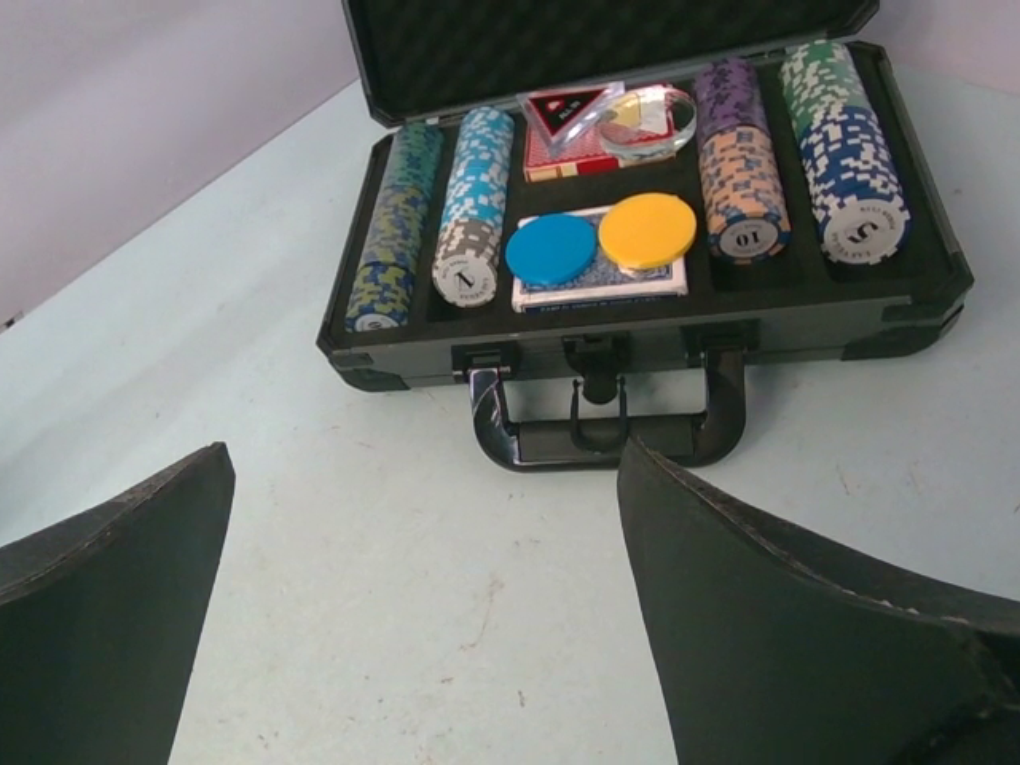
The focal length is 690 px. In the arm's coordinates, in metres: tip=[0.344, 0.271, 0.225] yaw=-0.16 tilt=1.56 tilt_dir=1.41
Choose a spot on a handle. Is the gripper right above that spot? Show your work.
Handle: pixel (549, 445)
Where the gripper would land: (578, 696)
Error right in the picture ≈ 0.004 m
Error up in the picture ≈ 0.119 m
Picture right, in the arm's axes = (cos(yaw), sin(yaw)) = (cos(-0.16), sin(-0.16)) = (0.987, -0.159)
Picture up, in the arm's axes = (-sin(yaw), cos(yaw)) = (0.159, 0.987)
Move = error right × picture right + error up × picture up = 0.004 × (0.987, -0.159) + 0.119 × (0.159, 0.987) = (0.023, 0.117) m
New position = tip + move = (0.344, 0.271) + (0.023, 0.117) = (0.367, 0.388) m
Length of the move = √(0.023² + 0.117²) = 0.119 m
Lined up (within 0.02 m)? 0.119 ≥ 0.02, so no
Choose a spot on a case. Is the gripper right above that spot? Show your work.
Case: pixel (455, 54)
Where the gripper would land: (578, 696)
Error right in the picture ≈ -0.016 m
Error up in the picture ≈ 0.414 m
Picture right, in the arm's axes = (cos(yaw), sin(yaw)) = (cos(-0.16), sin(-0.16)) = (0.987, -0.159)
Picture up, in the arm's axes = (-sin(yaw), cos(yaw)) = (0.159, 0.987)
Move = error right × picture right + error up × picture up = -0.016 × (0.987, -0.159) + 0.414 × (0.159, 0.987) = (0.050, 0.411) m
New position = tip + move = (0.344, 0.271) + (0.050, 0.411) = (0.394, 0.682) m
Length of the move = √(0.050² + 0.411²) = 0.414 m
Lined up (within 0.02 m)? 0.414 ≥ 0.02, so no
